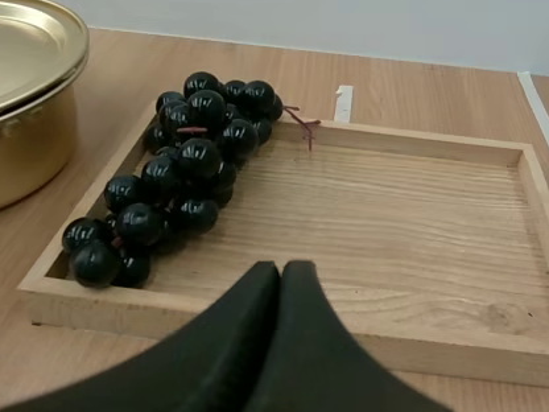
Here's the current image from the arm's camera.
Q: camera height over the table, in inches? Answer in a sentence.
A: The camera is at 8.6 inches.
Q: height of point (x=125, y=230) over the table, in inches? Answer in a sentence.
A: Its height is 1.6 inches.
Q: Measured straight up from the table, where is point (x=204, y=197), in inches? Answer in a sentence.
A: Its height is 1.6 inches.
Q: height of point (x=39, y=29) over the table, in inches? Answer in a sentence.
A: It's 2.7 inches up.
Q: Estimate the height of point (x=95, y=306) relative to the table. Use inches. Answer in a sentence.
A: Its height is 0.7 inches.
